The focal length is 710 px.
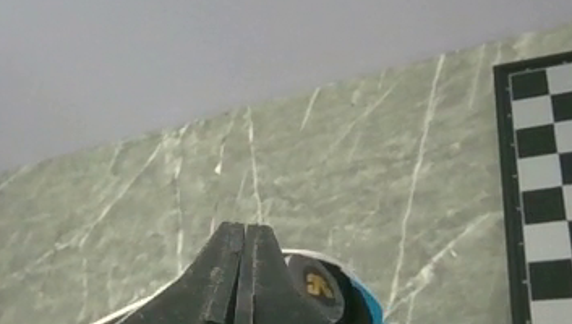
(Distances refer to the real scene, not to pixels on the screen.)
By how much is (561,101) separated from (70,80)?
568 mm

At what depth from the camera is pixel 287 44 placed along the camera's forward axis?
2.646 feet

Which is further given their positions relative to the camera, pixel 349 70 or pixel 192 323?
pixel 349 70

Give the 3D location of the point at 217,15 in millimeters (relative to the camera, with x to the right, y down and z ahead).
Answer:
(-76, -163, 777)

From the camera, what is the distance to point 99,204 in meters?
0.880

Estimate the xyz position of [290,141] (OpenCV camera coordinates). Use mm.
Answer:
(5, -24, 811)

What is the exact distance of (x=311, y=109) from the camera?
0.829 m

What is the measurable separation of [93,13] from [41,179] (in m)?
0.285

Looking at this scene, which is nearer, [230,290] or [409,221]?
[230,290]

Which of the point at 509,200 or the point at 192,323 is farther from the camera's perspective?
the point at 509,200

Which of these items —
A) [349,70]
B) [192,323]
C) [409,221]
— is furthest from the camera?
[349,70]

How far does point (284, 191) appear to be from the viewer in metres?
0.771

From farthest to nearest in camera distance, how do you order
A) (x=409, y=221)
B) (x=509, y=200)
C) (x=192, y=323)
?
1. (x=409, y=221)
2. (x=509, y=200)
3. (x=192, y=323)

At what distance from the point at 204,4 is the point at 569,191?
417mm

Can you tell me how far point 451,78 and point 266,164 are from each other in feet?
0.742

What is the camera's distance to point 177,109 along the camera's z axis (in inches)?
35.36

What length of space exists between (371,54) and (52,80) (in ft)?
1.298

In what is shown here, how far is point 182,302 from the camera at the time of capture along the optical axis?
0.098 metres

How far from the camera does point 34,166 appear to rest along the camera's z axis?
0.983m

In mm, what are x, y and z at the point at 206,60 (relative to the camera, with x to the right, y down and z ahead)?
(-95, -120, 831)

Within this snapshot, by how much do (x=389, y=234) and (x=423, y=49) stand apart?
235mm

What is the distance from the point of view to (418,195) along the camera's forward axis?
0.699 m

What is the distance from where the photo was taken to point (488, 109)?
2.384 ft
